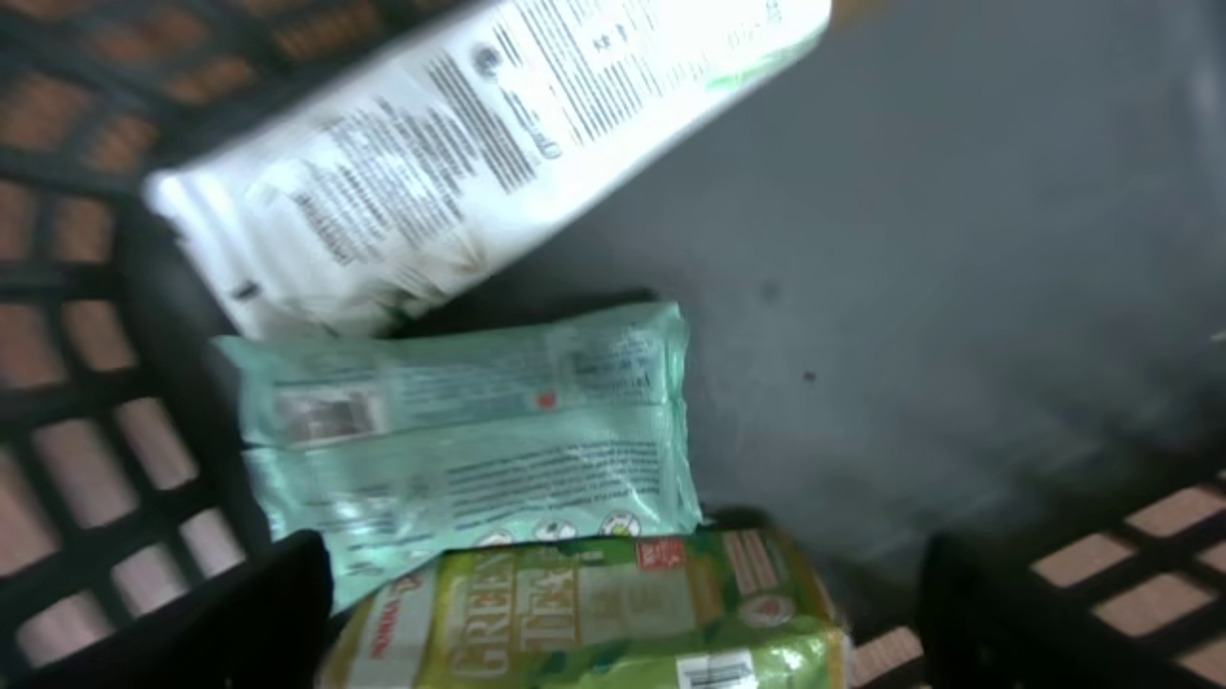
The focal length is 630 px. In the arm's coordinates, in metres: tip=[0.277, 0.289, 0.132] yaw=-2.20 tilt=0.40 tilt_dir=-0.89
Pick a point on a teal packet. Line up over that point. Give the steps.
Teal packet: at (483, 439)
Where the gripper would land: (579, 442)
Gap right in the image ≈ -0.028 m
Gap up in the image ≈ 0.002 m
Image right, in the arm's axes = (cos(yaw), sin(yaw)) = (cos(-2.20), sin(-2.20)) = (-0.589, -0.808)
Image up, in the arm's axes = (-sin(yaw), cos(yaw)) = (0.808, -0.589)
Move = gap right * image right + gap up * image up = -0.028 * (-0.589, -0.808) + 0.002 * (0.808, -0.589) = (0.018, 0.021) m
New position = tip + move = (0.277, 0.289) + (0.018, 0.021) = (0.295, 0.310) m
Length of the move = sqrt(0.018^2 + 0.021^2) = 0.028 m
Lined up before moving (within 0.02 m)? 0.028 >= 0.02, so no
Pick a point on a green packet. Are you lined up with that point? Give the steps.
Green packet: at (696, 611)
Where the gripper would land: (579, 442)
Gap right in the image ≈ 0.032 m
Gap up in the image ≈ -0.044 m
Image right, in the arm's axes = (cos(yaw), sin(yaw)) = (cos(-2.20), sin(-2.20)) = (-0.589, -0.808)
Image up, in the arm's axes = (-sin(yaw), cos(yaw)) = (0.808, -0.589)
Move = gap right * image right + gap up * image up = 0.032 * (-0.589, -0.808) + (-0.044) * (0.808, -0.589) = (-0.054, 0.000) m
New position = tip + move = (0.277, 0.289) + (-0.054, 0.000) = (0.223, 0.289) m
Length of the move = sqrt((-0.054)^2 + 0.000^2) = 0.054 m
Lined up (within 0.02 m)? 0.054 >= 0.02, so no
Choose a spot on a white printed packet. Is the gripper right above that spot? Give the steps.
White printed packet: at (403, 184)
Where the gripper would land: (579, 442)
Gap right in the image ≈ -0.048 m
Gap up in the image ≈ 0.073 m
Image right, in the arm's axes = (cos(yaw), sin(yaw)) = (cos(-2.20), sin(-2.20)) = (-0.589, -0.808)
Image up, in the arm's axes = (-sin(yaw), cos(yaw)) = (0.808, -0.589)
Move = gap right * image right + gap up * image up = -0.048 * (-0.589, -0.808) + 0.073 * (0.808, -0.589) = (0.087, -0.004) m
New position = tip + move = (0.277, 0.289) + (0.087, -0.004) = (0.364, 0.285) m
Length of the move = sqrt(0.087^2 + (-0.004)^2) = 0.087 m
Lined up (within 0.02 m)? 0.087 >= 0.02, so no
